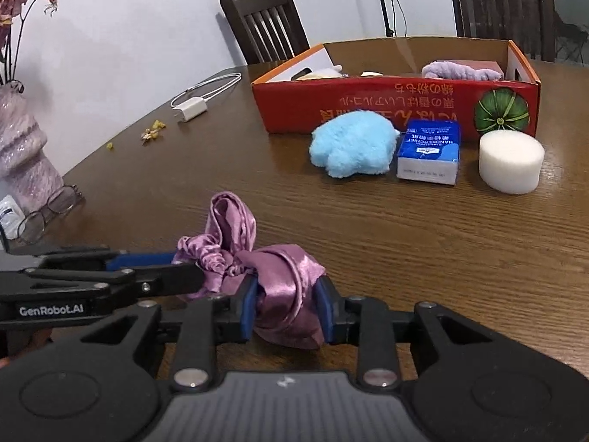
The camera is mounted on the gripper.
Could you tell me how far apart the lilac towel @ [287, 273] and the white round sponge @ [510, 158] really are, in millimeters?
197 mm
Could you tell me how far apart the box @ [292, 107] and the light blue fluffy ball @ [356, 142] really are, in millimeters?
122 mm
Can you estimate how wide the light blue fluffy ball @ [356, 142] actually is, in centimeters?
8.2 cm
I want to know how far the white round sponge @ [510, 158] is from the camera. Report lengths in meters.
0.205 m
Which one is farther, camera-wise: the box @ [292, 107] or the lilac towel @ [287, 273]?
The box
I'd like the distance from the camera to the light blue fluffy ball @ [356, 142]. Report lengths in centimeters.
27.7 cm
